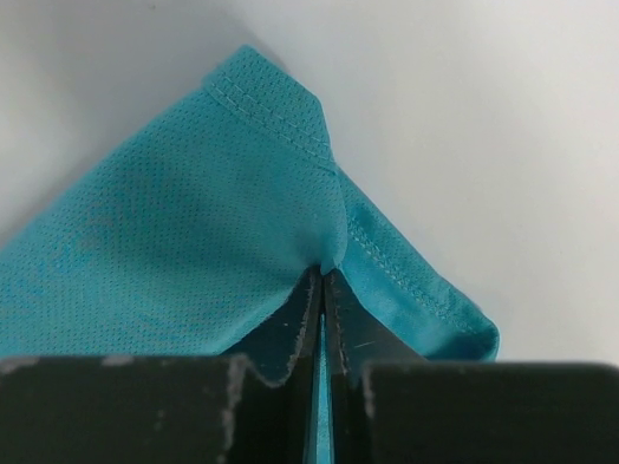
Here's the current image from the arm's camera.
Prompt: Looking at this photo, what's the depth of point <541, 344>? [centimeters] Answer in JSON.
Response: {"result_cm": 18}

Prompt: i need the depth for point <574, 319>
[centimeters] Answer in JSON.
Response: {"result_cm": 18}

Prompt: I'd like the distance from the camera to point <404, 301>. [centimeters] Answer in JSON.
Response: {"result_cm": 16}

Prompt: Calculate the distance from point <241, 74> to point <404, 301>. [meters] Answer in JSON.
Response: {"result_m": 0.09}

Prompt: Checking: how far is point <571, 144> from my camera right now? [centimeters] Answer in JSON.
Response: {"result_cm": 14}

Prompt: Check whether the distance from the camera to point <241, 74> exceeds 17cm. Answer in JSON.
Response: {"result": false}

